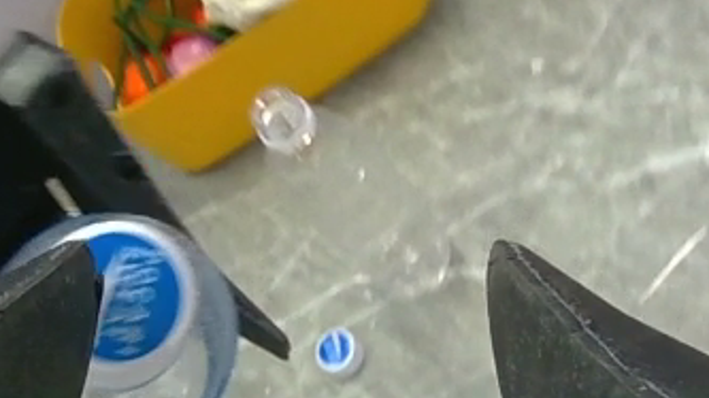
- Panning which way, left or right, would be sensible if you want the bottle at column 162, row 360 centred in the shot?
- Left
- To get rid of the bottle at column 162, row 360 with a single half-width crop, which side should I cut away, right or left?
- Left
